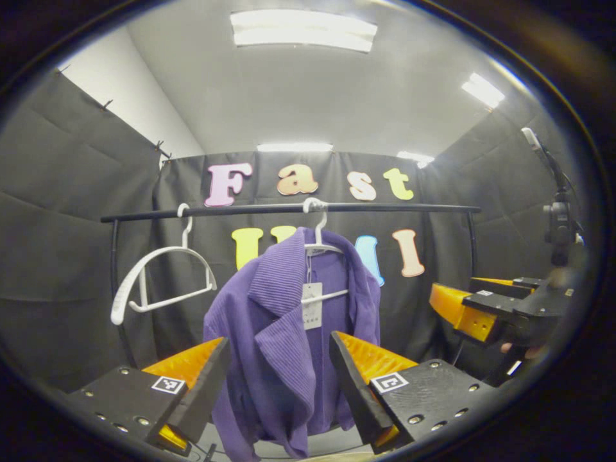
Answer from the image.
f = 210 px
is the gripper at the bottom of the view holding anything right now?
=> It doesn't appear to be holding anything; its jaws are open in front of the jacket.
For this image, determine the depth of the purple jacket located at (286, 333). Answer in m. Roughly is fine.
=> approx. 0.21 metres
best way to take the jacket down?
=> Lift it by the hanger hook, gently.
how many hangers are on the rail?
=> There are two hangers on the rail.
